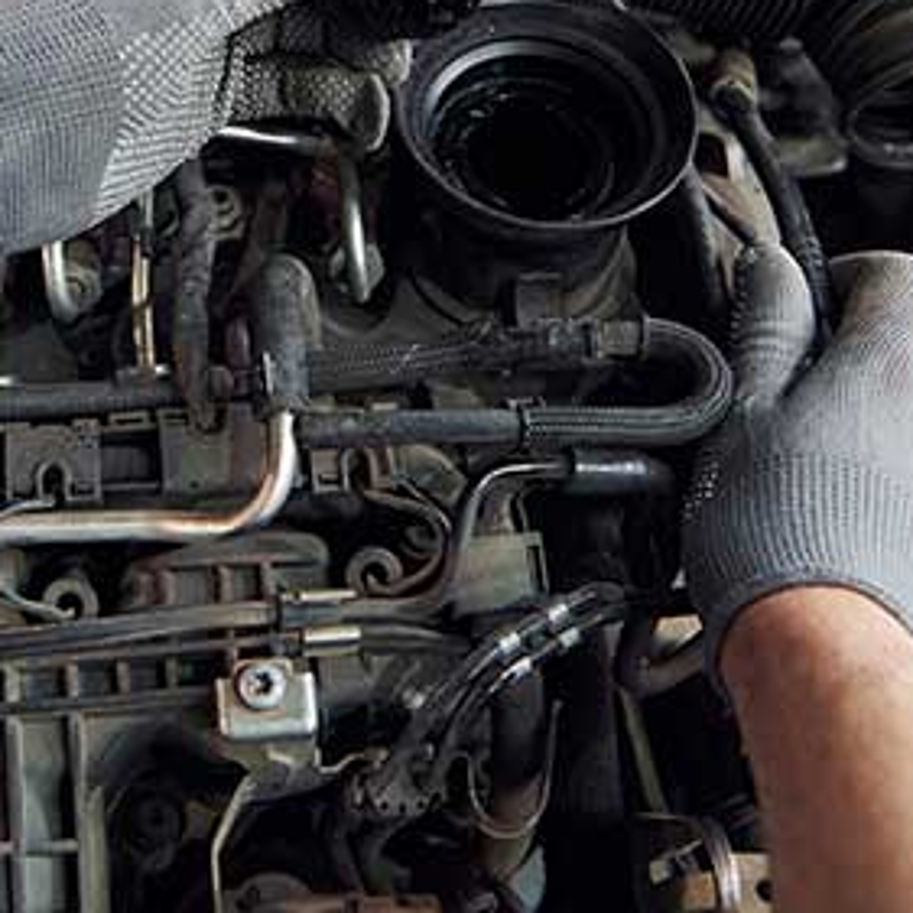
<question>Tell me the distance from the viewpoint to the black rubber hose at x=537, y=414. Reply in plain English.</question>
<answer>The estimated depth of the black rubber hose at x=537, y=414 from the camera is 83.8 centimeters.</answer>
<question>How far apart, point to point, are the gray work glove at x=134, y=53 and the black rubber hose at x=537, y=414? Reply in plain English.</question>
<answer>The gray work glove at x=134, y=53 and the black rubber hose at x=537, y=414 are 18.2 centimeters apart.</answer>
